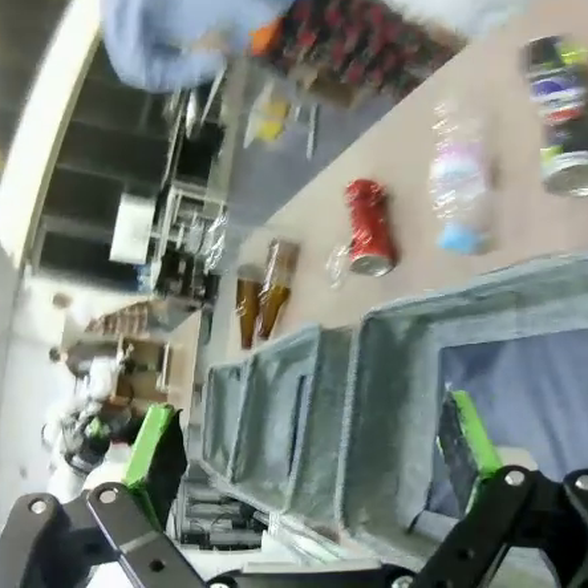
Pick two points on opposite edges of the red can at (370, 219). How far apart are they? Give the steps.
True size ≈ 12.4 cm
Endpoints: (369, 179), (373, 274)
Size in pixels = sqrt((373 - 369)^2 + (274 - 179)^2) = 95 px
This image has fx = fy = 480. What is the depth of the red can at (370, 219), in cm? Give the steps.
Distance = focal length * true size / size in pixels = 480 * 12.4 / 95 = 62.7 cm
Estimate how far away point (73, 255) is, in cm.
526.0
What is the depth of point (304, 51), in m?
1.452
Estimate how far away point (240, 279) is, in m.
1.069
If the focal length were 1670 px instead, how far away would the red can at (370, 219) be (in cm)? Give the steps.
Distance = focal length * true size / size in pixels = 1670 * 12.4 / 95 = 218.0 cm
